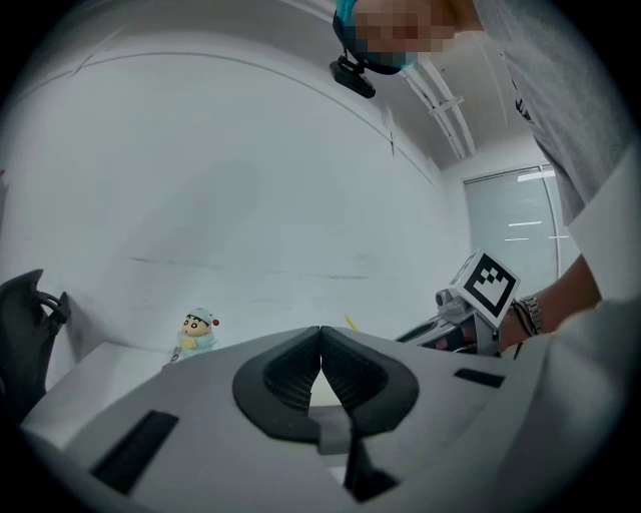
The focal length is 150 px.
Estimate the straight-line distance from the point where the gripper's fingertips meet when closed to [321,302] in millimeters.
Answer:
544

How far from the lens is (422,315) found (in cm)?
116.0

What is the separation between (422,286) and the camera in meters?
1.143

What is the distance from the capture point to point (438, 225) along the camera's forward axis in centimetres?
140.4

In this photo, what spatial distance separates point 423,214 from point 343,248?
1.032 meters

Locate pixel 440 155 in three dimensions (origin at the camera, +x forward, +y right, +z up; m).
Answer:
(1.663, 1.817, 1.484)

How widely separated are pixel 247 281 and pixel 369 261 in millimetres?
601

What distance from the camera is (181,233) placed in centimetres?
38.1

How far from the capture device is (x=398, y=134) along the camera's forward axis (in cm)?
111.0

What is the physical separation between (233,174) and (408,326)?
1435mm

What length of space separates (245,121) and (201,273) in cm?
61.9

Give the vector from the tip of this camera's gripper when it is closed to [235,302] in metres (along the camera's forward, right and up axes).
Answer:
(0.354, -0.290, -0.108)

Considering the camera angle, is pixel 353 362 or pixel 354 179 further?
pixel 354 179

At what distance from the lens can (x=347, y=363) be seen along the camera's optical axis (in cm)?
7.5

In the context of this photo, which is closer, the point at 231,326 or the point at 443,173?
the point at 231,326

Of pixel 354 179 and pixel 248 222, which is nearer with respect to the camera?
pixel 248 222

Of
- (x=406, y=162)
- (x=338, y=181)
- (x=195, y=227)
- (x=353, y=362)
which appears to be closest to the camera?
(x=353, y=362)

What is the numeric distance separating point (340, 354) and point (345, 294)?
25.33 inches

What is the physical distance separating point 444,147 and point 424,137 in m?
0.411

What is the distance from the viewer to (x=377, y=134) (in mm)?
915

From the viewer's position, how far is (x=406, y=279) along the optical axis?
997 millimetres

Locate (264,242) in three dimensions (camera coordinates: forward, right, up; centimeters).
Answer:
(52.3, -19.3, 4.2)

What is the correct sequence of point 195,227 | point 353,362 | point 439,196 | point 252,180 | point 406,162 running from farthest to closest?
point 439,196 > point 406,162 > point 252,180 > point 195,227 > point 353,362

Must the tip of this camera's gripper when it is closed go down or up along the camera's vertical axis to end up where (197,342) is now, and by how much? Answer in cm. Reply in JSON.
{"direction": "down", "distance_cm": 13.4}

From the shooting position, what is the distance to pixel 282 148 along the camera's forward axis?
0.557 m

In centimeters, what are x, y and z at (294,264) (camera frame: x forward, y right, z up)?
(57.9, -9.3, -3.7)

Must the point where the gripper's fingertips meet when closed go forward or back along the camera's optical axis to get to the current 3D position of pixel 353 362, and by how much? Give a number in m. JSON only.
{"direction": "back", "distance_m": 0.039}
